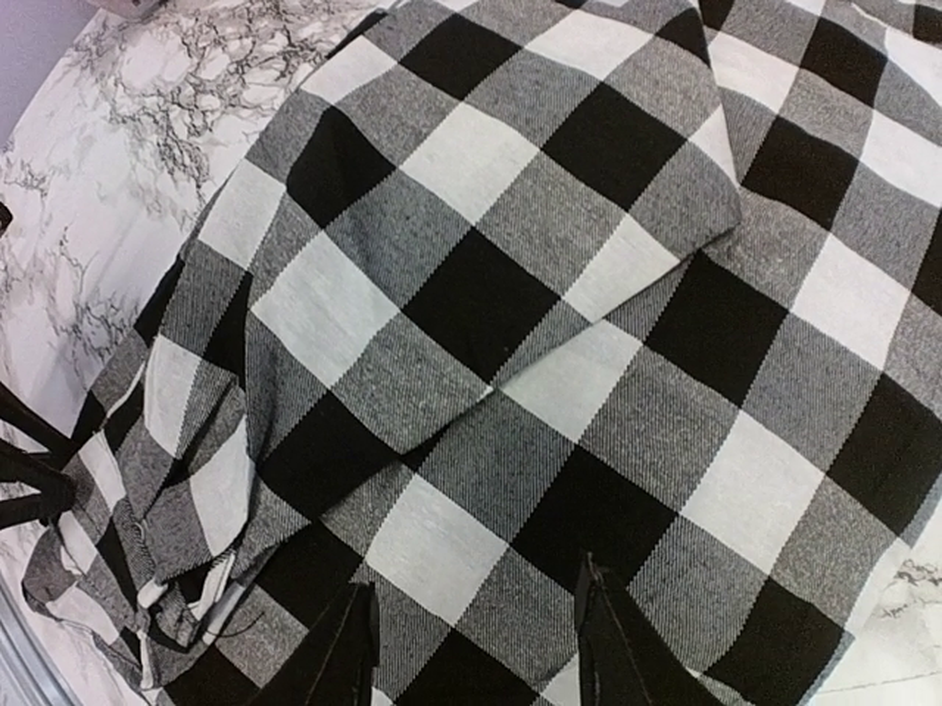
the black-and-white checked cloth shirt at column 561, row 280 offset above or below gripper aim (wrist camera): 38 millimeters up
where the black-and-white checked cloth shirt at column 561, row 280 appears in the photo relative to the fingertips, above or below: above
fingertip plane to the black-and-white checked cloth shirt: 91 millimeters
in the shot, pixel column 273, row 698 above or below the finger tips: below
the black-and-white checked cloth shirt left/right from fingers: 32 millimeters right
